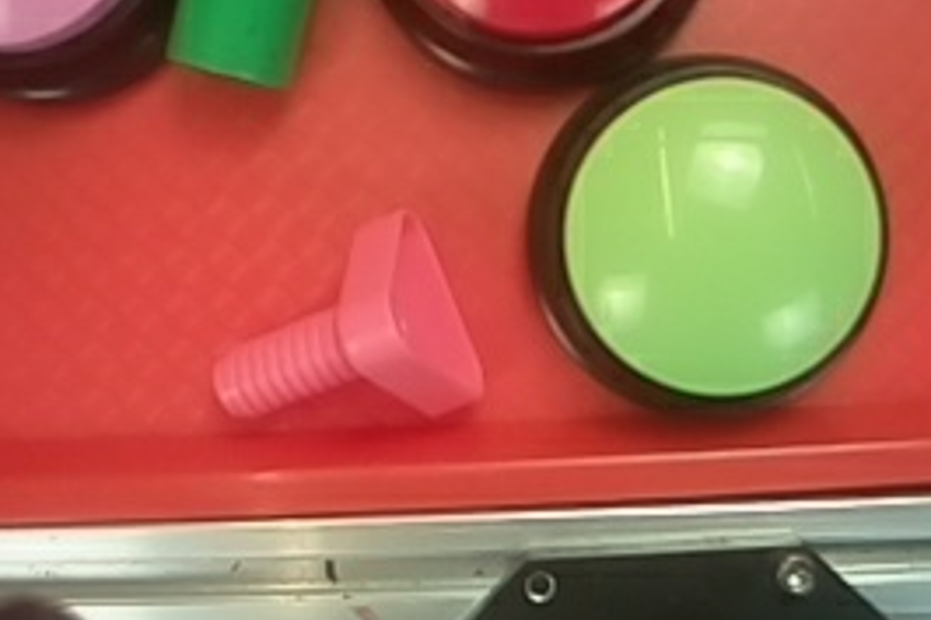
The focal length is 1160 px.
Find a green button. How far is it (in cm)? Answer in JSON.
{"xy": [719, 236], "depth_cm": 25.9}
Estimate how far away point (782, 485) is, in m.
0.278
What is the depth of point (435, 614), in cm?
27.5
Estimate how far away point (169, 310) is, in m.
0.286
